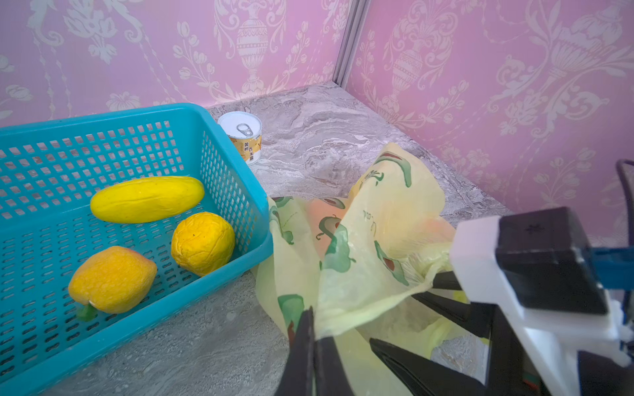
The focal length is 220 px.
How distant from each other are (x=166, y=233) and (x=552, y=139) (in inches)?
28.71

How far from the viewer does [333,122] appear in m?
0.576

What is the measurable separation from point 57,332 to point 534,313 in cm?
38.6

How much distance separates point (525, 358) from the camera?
4.90 inches

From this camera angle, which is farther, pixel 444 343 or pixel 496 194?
pixel 496 194

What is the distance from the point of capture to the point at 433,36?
0.542m

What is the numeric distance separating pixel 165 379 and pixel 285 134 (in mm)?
423

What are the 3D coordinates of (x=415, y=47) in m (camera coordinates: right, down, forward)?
(0.262, -0.357, 0.578)

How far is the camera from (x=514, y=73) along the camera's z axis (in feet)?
1.516

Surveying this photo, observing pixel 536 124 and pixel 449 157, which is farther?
pixel 449 157

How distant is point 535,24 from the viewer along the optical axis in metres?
0.418

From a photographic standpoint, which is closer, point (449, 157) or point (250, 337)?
point (250, 337)

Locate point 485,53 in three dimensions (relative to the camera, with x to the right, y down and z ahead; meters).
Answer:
(0.372, -0.287, 0.484)

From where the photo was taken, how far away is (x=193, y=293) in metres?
0.181

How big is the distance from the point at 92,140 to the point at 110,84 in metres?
0.183

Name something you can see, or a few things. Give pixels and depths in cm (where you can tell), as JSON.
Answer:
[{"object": "plastic bag", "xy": [377, 219]}, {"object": "can", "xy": [240, 126], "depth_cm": 39.2}, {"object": "basket", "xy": [236, 191], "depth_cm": 27.9}, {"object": "fruit", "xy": [202, 242], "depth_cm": 24.6}]

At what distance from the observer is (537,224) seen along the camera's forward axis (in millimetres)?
96

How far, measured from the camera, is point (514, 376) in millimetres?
120
